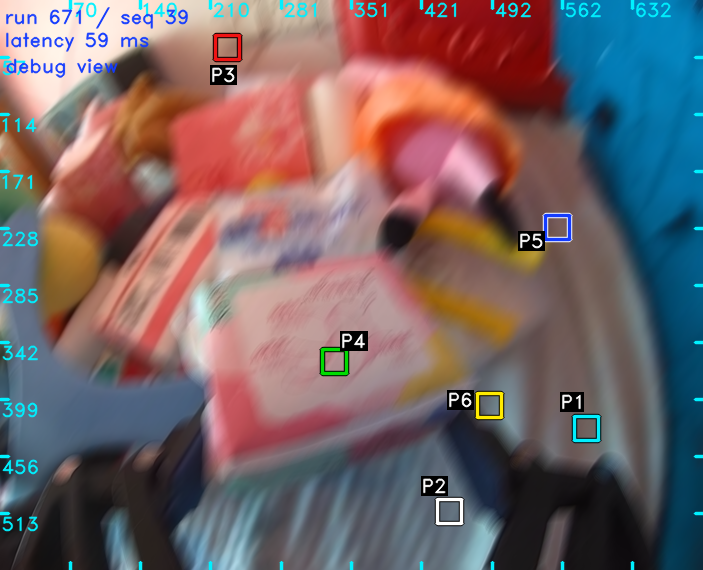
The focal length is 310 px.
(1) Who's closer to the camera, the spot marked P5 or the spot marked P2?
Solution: The spot marked P2
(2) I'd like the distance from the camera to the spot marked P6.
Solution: About 141 mm
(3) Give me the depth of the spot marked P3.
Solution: About 378 mm
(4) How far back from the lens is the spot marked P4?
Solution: About 82 mm
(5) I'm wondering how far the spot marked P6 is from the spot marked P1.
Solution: About 61 mm
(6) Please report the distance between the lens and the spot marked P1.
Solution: About 119 mm
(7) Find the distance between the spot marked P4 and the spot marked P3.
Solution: About 548 mm
